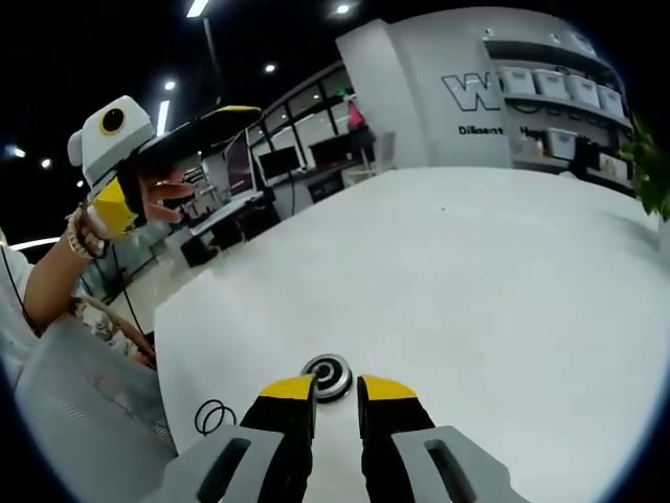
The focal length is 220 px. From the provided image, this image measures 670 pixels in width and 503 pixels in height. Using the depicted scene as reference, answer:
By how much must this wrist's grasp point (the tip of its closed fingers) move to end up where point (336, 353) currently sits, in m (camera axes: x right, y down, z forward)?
(-0.005, 0.022, 0.077)

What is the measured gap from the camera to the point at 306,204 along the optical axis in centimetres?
217.3

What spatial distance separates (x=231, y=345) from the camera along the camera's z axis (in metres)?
0.248

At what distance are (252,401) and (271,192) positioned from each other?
0.735 m

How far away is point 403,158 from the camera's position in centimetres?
203.9

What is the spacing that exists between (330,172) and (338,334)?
2.234m

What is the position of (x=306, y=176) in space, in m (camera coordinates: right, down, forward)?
(-0.337, -0.962, 2.209)

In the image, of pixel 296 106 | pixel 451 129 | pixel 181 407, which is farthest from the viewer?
pixel 296 106

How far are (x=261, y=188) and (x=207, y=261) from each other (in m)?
3.415

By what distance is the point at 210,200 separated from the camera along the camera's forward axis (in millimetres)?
4123

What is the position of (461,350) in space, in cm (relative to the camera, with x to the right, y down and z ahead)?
(10.7, 7.3, 16.1)

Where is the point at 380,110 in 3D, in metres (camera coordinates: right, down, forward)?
(0.461, -1.683, 1.922)

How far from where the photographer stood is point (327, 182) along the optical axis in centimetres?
220.9

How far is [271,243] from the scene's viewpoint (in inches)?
21.29

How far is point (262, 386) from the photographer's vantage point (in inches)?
7.30

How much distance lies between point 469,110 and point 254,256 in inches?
96.01

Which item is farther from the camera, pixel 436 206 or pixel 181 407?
pixel 436 206

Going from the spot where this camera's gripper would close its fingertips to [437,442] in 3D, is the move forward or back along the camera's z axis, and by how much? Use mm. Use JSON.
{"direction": "back", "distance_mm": 80}

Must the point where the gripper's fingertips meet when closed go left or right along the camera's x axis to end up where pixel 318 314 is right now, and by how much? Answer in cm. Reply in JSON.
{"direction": "left", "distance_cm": 2.7}

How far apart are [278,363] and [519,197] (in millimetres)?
609

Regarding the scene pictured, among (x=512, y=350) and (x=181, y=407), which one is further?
(x=181, y=407)

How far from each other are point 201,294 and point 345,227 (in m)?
0.351

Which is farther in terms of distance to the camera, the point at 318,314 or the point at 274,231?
the point at 274,231

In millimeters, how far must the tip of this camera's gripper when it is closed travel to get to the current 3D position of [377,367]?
64

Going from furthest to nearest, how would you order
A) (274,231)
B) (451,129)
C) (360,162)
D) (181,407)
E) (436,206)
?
(360,162), (451,129), (274,231), (436,206), (181,407)

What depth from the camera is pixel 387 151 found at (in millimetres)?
1862

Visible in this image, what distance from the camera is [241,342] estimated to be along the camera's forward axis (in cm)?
25.0
